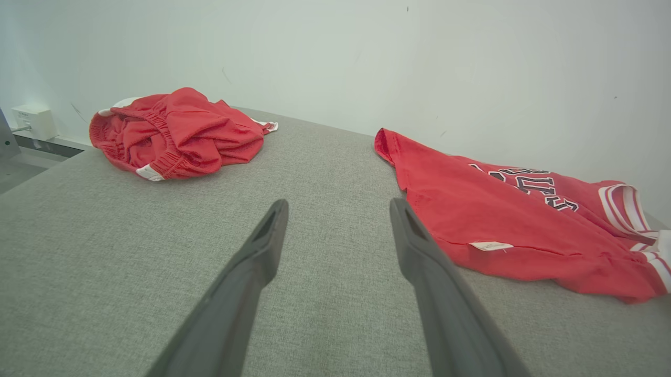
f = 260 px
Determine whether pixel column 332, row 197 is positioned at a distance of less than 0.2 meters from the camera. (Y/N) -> N
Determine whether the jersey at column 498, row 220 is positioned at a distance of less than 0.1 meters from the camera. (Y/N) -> N
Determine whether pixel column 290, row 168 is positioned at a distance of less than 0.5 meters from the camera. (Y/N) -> Y
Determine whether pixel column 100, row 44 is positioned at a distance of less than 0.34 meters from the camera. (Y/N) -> N
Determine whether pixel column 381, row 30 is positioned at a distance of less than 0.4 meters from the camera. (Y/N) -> N
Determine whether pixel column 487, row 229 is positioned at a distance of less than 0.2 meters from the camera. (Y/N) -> N
